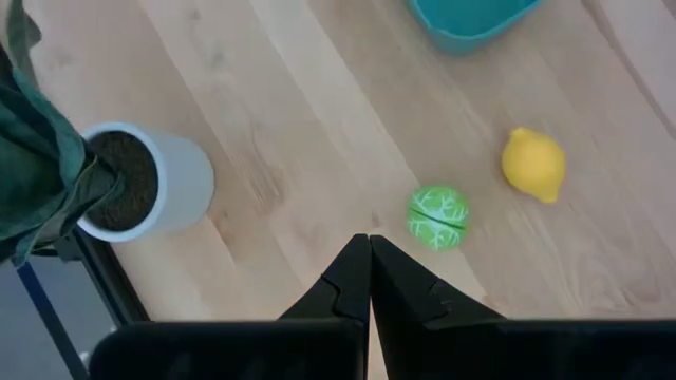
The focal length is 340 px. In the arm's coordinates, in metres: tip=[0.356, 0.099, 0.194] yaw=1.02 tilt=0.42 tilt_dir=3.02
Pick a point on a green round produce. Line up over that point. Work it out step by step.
Green round produce: pixel (437, 206)
Going straight down, the gripper lands at: (394, 222)
Error right in the picture ≈ 0.034 m
Error up in the picture ≈ 0.013 m
Picture right, in the arm's axes = (cos(yaw), sin(yaw)) = (cos(1.02), sin(1.02)) = (0.523, 0.852)
Picture up, in the arm's axes = (-sin(yaw), cos(yaw)) = (-0.852, 0.523)
Move = error right · picture right + error up · picture up = 0.034 · (0.523, 0.852) + 0.013 · (-0.852, 0.523) = (0.007, 0.036) m
Goal = tip + move = (0.356, 0.099) + (0.007, 0.036) = (0.363, 0.135) m
Length of the move = √(0.007² + 0.036²) = 0.037 m
Lined up before the move (within 0.02 m)? 0.037 ≥ 0.02, so no
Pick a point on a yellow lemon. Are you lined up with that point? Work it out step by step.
Yellow lemon: pixel (533, 156)
Going straight down, the gripper lands at: (394, 222)
Error right in the picture ≈ 0.104 m
Error up in the picture ≈ 0.050 m
Picture right, in the arm's axes = (cos(yaw), sin(yaw)) = (cos(1.02), sin(1.02)) = (0.523, 0.852)
Picture up, in the arm's axes = (-sin(yaw), cos(yaw)) = (-0.852, 0.523)
Move = error right · picture right + error up · picture up = 0.104 · (0.523, 0.852) + 0.050 · (-0.852, 0.523) = (0.012, 0.115) m
Goal = tip + move = (0.356, 0.099) + (0.012, 0.115) = (0.368, 0.214) m
Length of the move = √(0.012² + 0.115²) = 0.116 m
Lined up (within 0.02 m)? 0.116 ≥ 0.02, so no
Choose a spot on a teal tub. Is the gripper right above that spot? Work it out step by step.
Teal tub: pixel (461, 22)
Going straight down, the gripper lands at: (394, 222)
Error right in the picture ≈ 0.060 m
Error up in the picture ≈ 0.170 m
Picture right, in the arm's axes = (cos(yaw), sin(yaw)) = (cos(1.02), sin(1.02)) = (0.523, 0.852)
Picture up, in the arm's axes = (-sin(yaw), cos(yaw)) = (-0.852, 0.523)
Move = error right · picture right + error up · picture up = 0.060 · (0.523, 0.852) + 0.170 · (-0.852, 0.523) = (-0.113, 0.140) m
Goal = tip + move = (0.356, 0.099) + (-0.113, 0.140) = (0.243, 0.239) m
Length of the move = √((-0.113)² + 0.140²) = 0.180 m
Lined up (within 0.02 m)? 0.180 ≥ 0.02, so no
